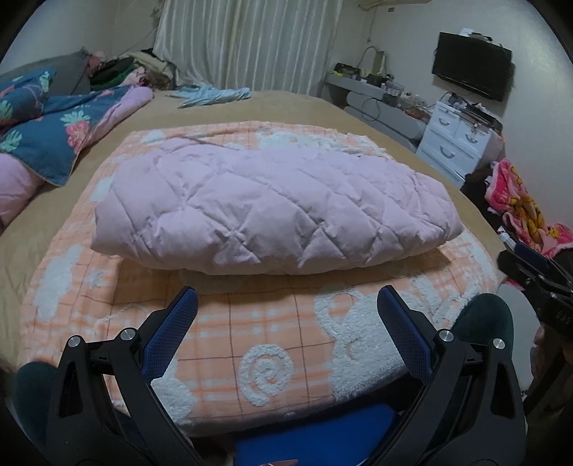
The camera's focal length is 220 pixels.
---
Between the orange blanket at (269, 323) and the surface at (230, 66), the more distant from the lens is the surface at (230, 66).
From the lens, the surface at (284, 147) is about 66.1 centimeters away.
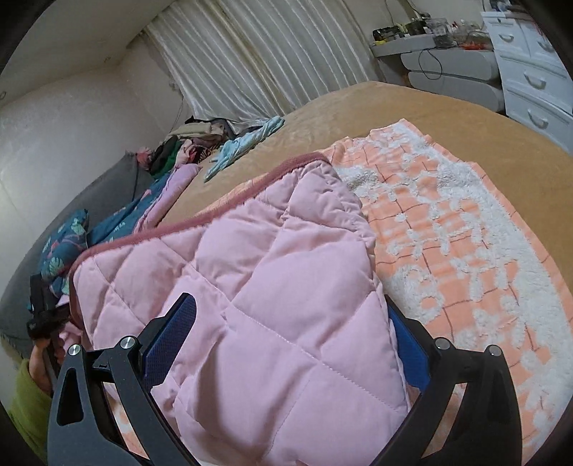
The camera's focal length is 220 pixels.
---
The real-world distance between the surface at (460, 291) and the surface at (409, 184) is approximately 18.7 centimeters.
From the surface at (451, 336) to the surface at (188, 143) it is 235.5 centimeters.
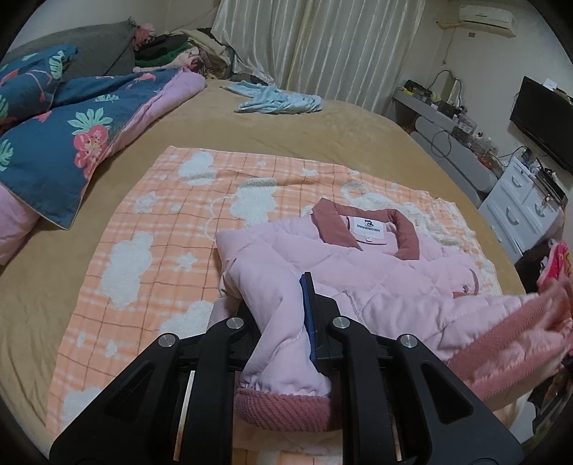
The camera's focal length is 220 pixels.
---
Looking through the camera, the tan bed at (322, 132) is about 81.4 centimeters away.
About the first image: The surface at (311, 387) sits 21.2 centimeters from the camera.
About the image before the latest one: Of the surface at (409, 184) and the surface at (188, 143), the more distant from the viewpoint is the surface at (188, 143).
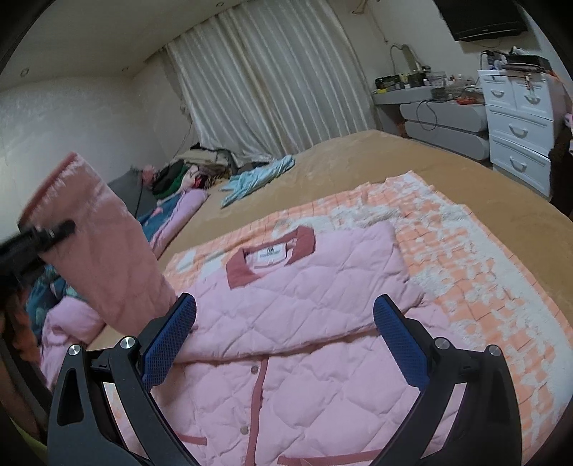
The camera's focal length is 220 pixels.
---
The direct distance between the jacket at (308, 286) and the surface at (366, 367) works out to 15.9 centimeters.
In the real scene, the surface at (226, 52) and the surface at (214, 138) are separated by 118.8 centimeters, point to point.
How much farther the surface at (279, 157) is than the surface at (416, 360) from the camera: 262.5 centimeters.
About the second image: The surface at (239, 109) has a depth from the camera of 231.7 centimeters.
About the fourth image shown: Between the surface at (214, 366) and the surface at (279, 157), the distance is 266.8 centimeters.
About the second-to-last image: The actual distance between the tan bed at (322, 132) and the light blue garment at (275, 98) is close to 32.4 centimeters.
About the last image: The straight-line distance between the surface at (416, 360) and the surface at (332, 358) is 22.5 centimeters.
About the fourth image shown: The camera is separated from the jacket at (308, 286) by 34.3 centimeters.
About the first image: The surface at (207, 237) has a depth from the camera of 21.0 centimeters.
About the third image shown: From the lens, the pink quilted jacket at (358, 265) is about 29.5 centimeters away.
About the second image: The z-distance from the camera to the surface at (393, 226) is 25.3 centimeters.
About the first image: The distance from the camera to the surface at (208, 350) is 20.9 centimeters.
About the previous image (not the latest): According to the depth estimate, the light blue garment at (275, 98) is 92.4 centimeters from the camera.
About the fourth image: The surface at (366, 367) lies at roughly 22.0 centimeters from the camera.
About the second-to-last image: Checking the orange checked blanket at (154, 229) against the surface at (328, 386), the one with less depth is the surface at (328, 386).
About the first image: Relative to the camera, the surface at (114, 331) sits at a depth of 18.2 centimeters.
